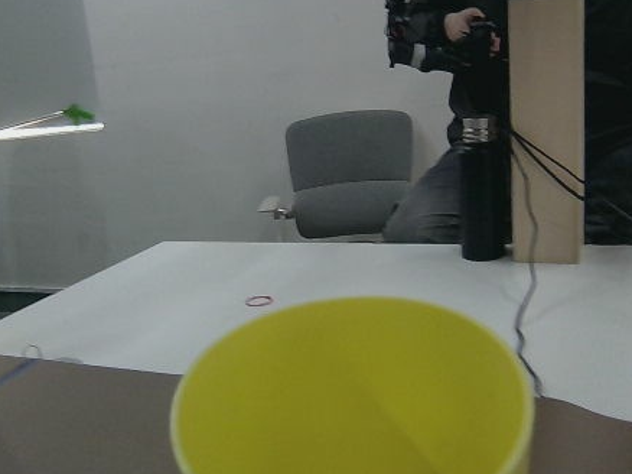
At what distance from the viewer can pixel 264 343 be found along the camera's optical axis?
16.6cm

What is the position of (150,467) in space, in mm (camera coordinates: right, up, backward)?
(-98, -136, -404)

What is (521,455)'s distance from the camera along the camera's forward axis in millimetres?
121

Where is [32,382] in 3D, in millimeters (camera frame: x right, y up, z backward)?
(-222, -113, -530)

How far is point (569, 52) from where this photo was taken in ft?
2.855

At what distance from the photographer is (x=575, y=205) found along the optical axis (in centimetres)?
89.2

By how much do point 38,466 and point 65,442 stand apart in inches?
0.92

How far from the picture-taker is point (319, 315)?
0.554 feet

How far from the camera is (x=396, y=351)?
0.544ft

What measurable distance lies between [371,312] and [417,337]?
0.041ft

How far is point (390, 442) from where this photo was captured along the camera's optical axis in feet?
0.560

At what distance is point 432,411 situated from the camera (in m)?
0.164

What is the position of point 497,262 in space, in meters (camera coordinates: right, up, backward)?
(0.248, -0.034, -0.922)

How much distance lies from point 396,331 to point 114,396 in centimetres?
37.9

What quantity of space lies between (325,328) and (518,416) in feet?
0.165

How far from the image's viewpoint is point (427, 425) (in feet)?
0.541
